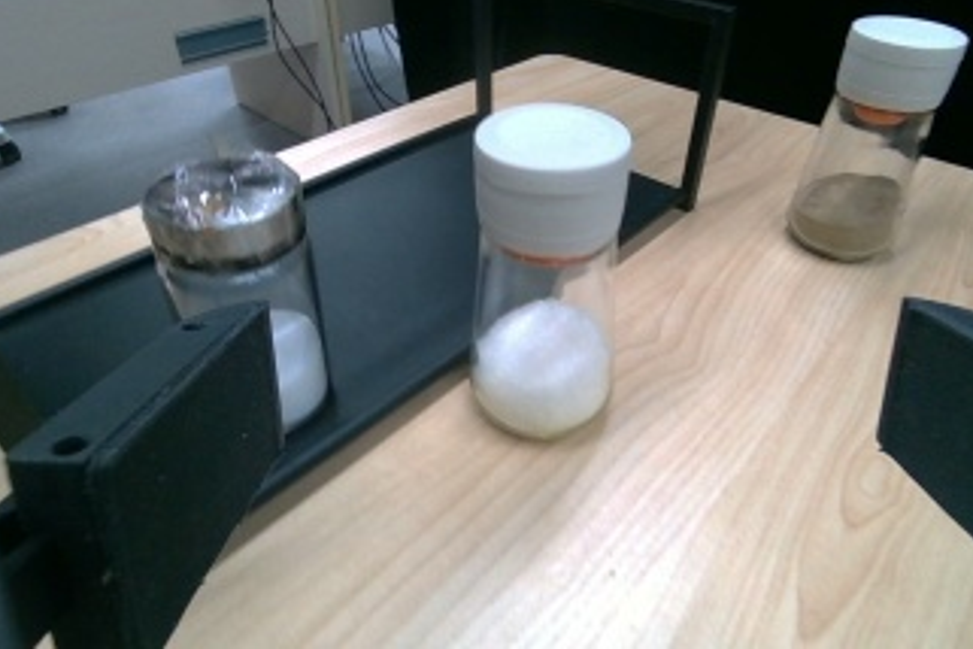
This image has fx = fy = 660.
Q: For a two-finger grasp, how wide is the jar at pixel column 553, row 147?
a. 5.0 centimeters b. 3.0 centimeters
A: a
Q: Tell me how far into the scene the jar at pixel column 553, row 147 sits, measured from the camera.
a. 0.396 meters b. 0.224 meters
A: b
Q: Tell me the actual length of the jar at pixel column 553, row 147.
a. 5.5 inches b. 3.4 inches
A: a
